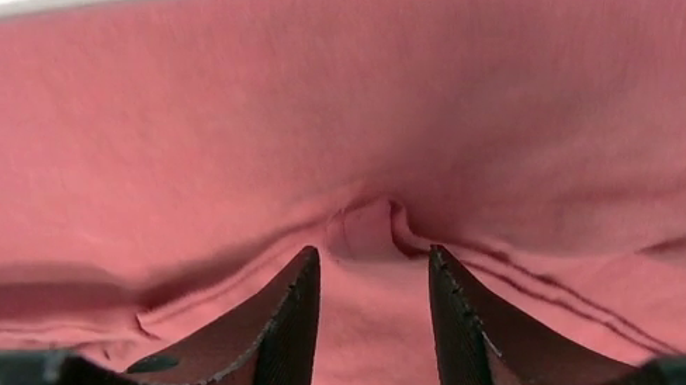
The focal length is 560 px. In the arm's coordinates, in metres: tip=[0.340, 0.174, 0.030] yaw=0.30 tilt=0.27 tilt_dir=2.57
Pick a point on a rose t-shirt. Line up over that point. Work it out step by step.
Rose t-shirt: at (370, 86)
Spot straight below the gripper: (380, 228)
Error right in the image ≈ -0.004 m
Error up in the image ≈ 0.041 m
Image right, in the arm's axes = (cos(yaw), sin(yaw)) = (cos(0.30), sin(0.30)) = (0.955, 0.296)
Image up, in the arm's axes = (-sin(yaw), cos(yaw)) = (-0.296, 0.955)
Move = error right × image right + error up × image up = -0.004 × (0.955, 0.296) + 0.041 × (-0.296, 0.955) = (-0.016, 0.038) m
Goal = tip + move = (0.340, 0.174) + (-0.016, 0.038) = (0.324, 0.212) m
Distance to move = √((-0.016)² + 0.038²) = 0.041 m
Lined up already (within 0.02 m)? 0.041 ≥ 0.02, so no
